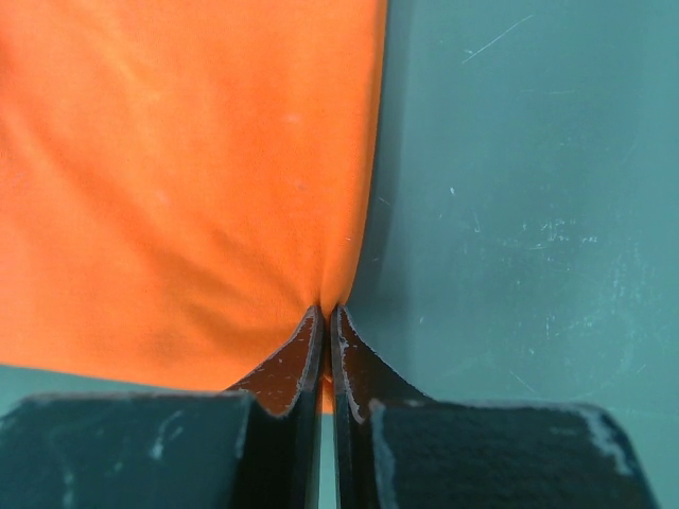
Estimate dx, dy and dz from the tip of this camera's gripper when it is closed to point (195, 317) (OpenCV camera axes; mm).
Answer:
(-49, 2, 2)

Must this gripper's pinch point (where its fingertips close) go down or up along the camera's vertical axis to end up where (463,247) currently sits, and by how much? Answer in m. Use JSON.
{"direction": "up", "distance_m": 0.024}

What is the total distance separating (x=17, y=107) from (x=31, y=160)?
0.064 feet

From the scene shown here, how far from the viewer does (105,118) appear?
148 mm

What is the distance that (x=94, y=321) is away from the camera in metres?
0.159

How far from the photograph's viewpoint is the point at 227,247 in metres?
0.147

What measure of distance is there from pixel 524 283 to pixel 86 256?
15.9 centimetres

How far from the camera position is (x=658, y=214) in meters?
0.127

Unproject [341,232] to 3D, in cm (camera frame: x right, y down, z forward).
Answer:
(0.1, -0.9, 14.1)

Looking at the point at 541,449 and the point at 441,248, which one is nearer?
the point at 541,449

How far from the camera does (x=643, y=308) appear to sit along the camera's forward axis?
13.2 cm

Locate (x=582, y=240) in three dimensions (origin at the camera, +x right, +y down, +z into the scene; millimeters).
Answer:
(78, -6, 133)

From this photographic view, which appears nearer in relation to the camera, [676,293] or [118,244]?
[676,293]

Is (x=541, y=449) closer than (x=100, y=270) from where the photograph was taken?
Yes

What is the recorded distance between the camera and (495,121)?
0.133m

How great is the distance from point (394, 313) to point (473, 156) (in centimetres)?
6.0

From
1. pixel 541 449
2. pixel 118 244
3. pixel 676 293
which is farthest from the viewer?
pixel 118 244

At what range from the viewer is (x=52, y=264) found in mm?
159

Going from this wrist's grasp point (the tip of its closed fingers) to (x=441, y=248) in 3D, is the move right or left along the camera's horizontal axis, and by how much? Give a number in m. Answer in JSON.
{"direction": "right", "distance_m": 0.039}

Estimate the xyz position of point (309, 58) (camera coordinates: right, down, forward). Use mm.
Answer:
(-10, -66, 136)

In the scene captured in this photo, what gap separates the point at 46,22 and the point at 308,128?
0.103 meters

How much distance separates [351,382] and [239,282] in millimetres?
78

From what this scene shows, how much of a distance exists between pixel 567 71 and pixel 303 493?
0.137 m

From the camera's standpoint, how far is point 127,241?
0.497 feet

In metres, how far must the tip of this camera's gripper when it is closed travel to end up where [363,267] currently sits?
0.021

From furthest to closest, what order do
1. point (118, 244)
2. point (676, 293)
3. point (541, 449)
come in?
1. point (118, 244)
2. point (676, 293)
3. point (541, 449)

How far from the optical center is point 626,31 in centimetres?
12.2
